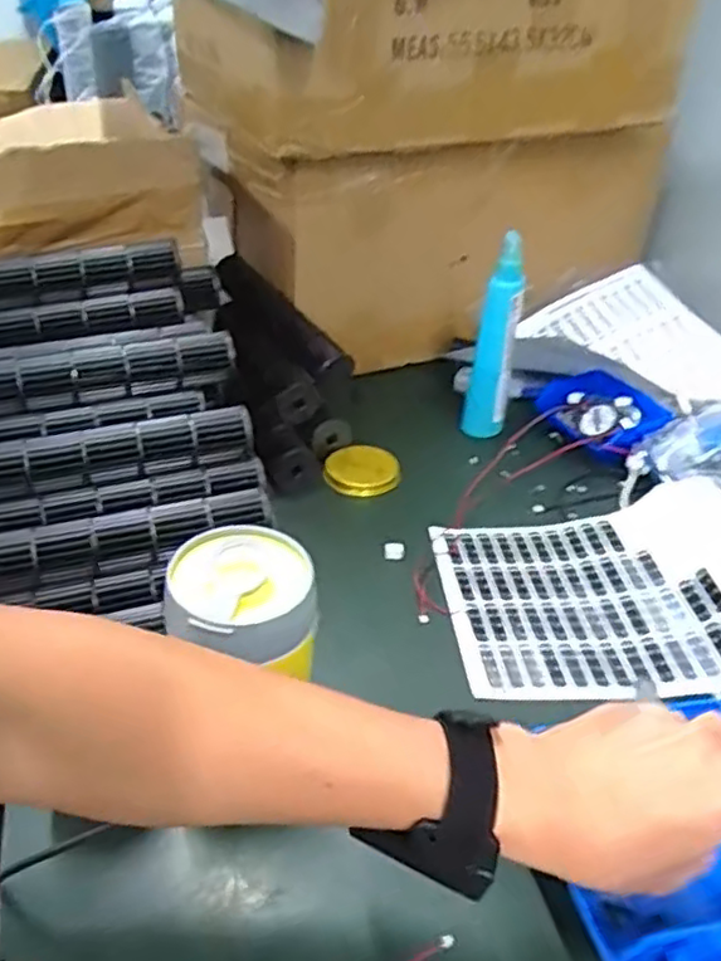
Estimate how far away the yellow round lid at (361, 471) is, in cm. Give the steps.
Edges: (322, 471), (401, 471)
Actual size ≈ 7.8 cm
Size in pixels = 401 − 322 = 79 px
Focal length ≈ 750 px
Depth = focal length × actual size ÷ size in pixels = 750 × 7.8 ÷ 79 = 74.1 cm
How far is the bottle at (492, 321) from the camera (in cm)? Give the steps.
Edges: (516, 230), (479, 439)
Actual size ≈ 21.3 cm
Size in pixels = √((516 − 479)² + (439 − 230)²) = 212 px
Depth = focal length × actual size ÷ size in pixels = 750 × 21.3 ÷ 212 = 75.4 cm
